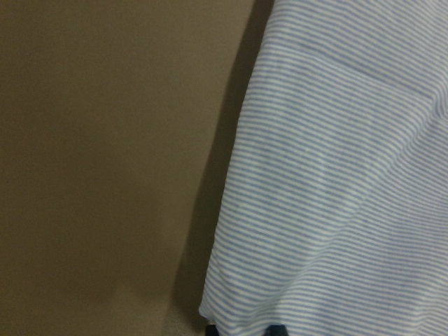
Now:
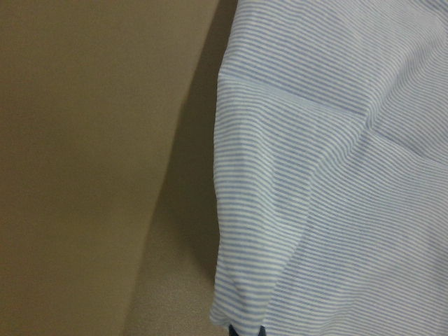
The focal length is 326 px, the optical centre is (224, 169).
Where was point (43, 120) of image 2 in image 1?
[51, 95]
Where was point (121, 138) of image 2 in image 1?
[144, 119]
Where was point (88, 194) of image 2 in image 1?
[104, 186]
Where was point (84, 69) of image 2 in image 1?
[101, 35]
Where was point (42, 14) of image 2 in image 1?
out of view
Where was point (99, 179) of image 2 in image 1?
[117, 168]
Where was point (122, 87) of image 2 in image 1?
[146, 58]
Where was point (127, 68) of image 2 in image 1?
[152, 35]
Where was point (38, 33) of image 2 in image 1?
out of view
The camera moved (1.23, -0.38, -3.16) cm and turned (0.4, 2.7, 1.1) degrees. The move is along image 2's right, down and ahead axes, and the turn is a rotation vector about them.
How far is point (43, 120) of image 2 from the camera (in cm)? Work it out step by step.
Match in image 1: (51, 95)
Lens distortion: small
With the camera's turn undone = (51, 95) rotated by (-0.4, -2.7, -1.1) degrees = (30, 99)
Disparity in y = 99 − 120 = -21 px
Pixels from centre = 99 − 169 = -70 px
Depth = (focal length × move down − pixels from centre × move ahead) / disparity = (326 × (-0.38) − (-70) × (-3.16)) / (-21) = (-123.88 − 221.2) / (-21) = -345.08 / (-21) = 16.4 cm
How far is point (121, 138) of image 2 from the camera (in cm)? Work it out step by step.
Match in image 1: (144, 119)
Lens distortion: small
With the camera's turn undone = (144, 119) rotated by (-0.4, -2.7, -1.1) degrees = (127, 122)
Disparity in y = 122 − 138 = -16 px
Pixels from centre = 122 − 169 = -47 px
Depth = (focal length × move down − pixels from centre × move ahead) / disparity = (326 × (-0.38) − (-47) × (-3.16)) / (-16) = (-123.88 − 148.52) / (-16) = -272.4 / (-16) = 17.0 cm
